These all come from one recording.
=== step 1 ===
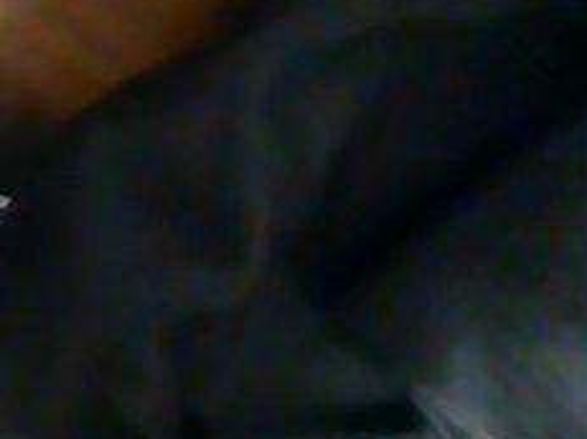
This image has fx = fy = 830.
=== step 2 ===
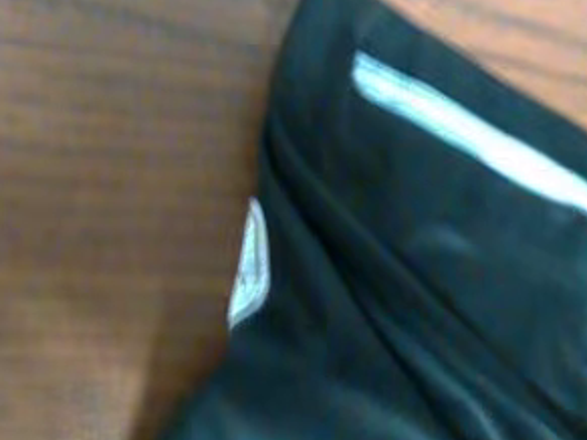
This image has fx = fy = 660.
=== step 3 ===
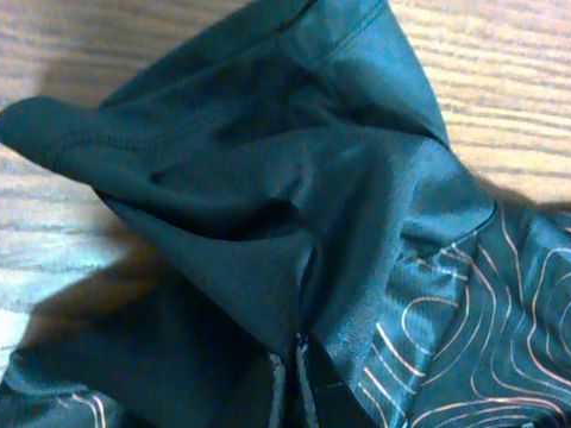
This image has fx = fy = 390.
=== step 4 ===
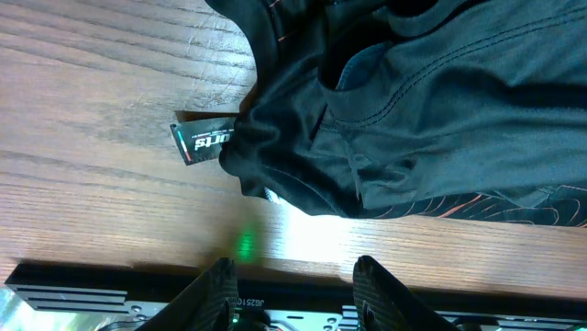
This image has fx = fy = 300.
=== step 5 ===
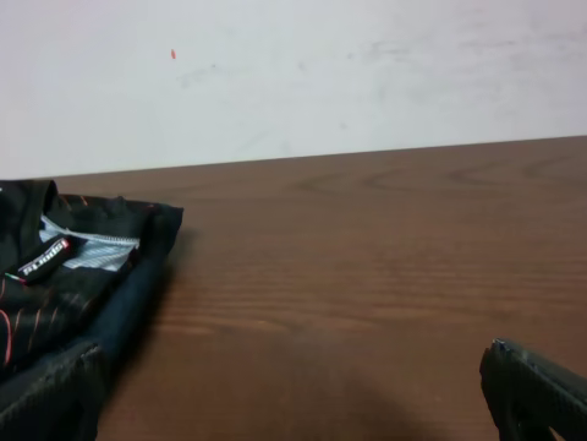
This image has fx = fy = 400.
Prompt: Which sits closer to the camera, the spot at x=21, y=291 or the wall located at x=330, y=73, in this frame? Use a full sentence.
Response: Between the wall located at x=330, y=73 and the spot at x=21, y=291, the nearer to the camera turns out to be the spot at x=21, y=291.

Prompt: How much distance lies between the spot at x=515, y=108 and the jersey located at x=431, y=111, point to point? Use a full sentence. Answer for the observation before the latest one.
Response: Between the spot at x=515, y=108 and the jersey located at x=431, y=111, the distance is 0.039 meters.

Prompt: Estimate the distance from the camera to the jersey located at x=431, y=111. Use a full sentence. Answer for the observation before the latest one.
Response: The range from the camera to the jersey located at x=431, y=111 is 0.139 meters.

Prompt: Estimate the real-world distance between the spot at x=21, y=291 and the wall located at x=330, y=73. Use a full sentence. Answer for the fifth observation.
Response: In the real scene, the spot at x=21, y=291 and the wall located at x=330, y=73 are separated by 0.447 meters, point to point.

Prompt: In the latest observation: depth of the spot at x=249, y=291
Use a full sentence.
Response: Judging by eye, the spot at x=249, y=291 is 0.365 meters from the camera.

